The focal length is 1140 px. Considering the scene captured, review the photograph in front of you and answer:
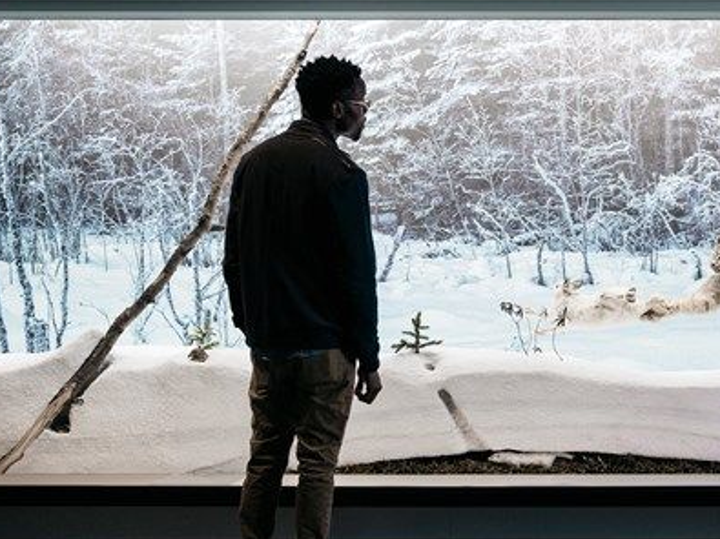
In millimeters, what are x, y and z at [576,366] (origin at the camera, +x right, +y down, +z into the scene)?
(795, 358, 4191)

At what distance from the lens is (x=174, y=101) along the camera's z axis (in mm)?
4249

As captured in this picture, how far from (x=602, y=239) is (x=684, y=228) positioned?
0.30 meters

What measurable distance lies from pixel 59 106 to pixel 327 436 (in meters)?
1.74

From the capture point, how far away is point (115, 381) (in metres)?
4.19

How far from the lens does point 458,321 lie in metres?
4.22

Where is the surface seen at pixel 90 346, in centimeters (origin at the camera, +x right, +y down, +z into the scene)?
(-99, 28, 420)

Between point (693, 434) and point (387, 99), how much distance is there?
5.46 feet

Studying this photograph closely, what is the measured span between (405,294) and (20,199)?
1.46 m

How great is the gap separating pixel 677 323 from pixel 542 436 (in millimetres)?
656

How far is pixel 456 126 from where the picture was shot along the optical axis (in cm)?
426

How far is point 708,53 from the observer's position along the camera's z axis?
13.9 feet

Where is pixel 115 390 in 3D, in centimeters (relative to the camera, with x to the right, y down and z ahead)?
(-89, 44, 418)

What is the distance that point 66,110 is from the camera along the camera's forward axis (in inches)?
166

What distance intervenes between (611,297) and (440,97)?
0.98m

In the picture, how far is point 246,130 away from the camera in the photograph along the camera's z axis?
13.9 feet

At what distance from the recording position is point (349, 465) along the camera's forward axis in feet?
13.6

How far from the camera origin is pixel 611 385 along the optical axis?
419cm
